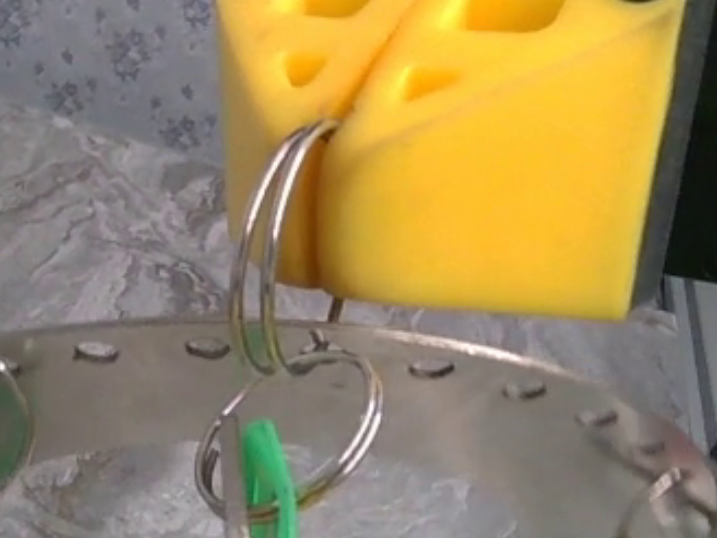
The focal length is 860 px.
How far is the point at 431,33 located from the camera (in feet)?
0.283

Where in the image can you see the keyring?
(370,425)

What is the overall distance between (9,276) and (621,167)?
1.619ft

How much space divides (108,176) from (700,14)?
0.582 meters

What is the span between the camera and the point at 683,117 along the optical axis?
0.340 ft

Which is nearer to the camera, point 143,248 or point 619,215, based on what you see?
point 619,215

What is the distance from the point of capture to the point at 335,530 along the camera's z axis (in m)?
0.428

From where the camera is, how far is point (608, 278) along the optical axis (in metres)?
0.093

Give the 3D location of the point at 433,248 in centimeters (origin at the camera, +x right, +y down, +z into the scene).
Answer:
(0.7, -0.2, 8.3)

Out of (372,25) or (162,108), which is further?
(162,108)

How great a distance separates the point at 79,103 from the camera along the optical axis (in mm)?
774

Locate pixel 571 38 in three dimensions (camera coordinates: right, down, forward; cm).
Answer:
(1.9, -2.1, 8.3)

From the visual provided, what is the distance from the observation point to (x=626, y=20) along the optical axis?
8.4 cm

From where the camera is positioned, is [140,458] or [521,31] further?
[140,458]

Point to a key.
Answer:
(269,530)

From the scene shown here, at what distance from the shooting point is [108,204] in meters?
0.604

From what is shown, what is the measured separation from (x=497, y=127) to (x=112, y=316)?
465mm

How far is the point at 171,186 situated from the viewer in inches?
25.29

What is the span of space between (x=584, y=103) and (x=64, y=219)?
0.542 meters
